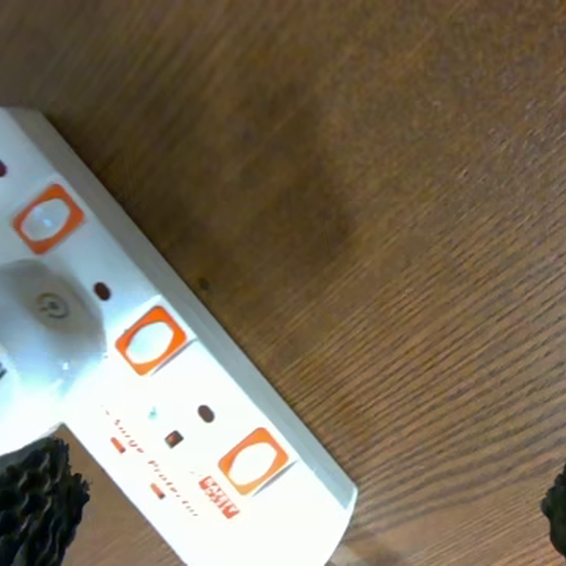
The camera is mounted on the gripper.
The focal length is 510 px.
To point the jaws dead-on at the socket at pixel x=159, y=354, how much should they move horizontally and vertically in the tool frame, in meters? Left: 0.057 m, down: 0.028 m.
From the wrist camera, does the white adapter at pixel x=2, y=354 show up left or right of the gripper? Left.
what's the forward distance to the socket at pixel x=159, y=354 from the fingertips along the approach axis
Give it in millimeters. 82 mm.
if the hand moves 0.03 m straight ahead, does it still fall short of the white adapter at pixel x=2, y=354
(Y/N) Y.
